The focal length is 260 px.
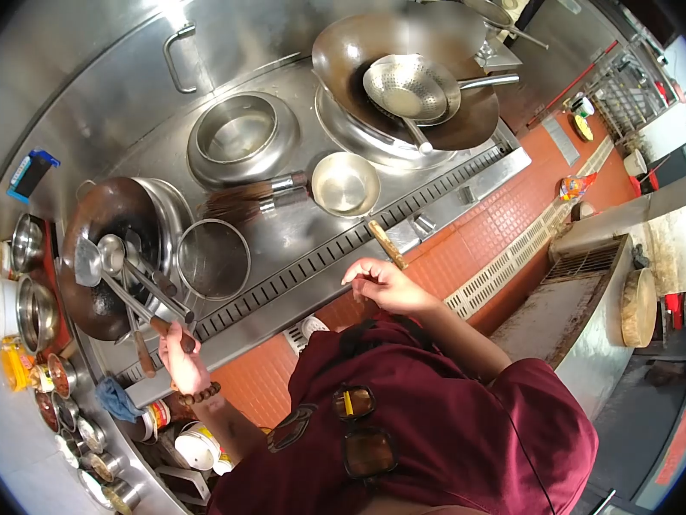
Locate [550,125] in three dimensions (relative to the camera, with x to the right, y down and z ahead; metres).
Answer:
(2.289, -1.440, 1.938)

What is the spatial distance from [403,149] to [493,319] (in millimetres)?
1233

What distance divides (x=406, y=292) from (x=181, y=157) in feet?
2.67

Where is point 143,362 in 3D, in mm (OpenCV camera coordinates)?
(-412, 220, 399)

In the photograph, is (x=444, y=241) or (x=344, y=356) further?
(x=444, y=241)

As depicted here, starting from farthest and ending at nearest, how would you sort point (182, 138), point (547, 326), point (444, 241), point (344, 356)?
point (444, 241) → point (547, 326) → point (182, 138) → point (344, 356)

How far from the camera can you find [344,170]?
71.3 centimetres

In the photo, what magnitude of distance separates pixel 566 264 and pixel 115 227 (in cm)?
240.0

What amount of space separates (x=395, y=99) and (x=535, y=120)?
5.210 feet

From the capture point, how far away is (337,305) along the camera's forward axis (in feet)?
4.83

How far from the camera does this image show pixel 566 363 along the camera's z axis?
2.074 feet

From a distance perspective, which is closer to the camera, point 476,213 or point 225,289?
point 225,289

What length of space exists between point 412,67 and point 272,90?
50.5cm

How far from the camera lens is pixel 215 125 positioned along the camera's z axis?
69.5 centimetres

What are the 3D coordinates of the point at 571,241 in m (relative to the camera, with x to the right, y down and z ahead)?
(1.721, -0.112, 1.420)

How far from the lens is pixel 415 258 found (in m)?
1.48

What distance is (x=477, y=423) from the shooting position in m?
0.18

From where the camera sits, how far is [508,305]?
4.816 feet

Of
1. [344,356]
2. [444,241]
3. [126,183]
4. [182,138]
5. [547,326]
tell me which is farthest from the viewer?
[444,241]

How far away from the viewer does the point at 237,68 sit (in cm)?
79.1

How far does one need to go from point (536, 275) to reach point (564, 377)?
3.746 feet

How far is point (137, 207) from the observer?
63.1 cm
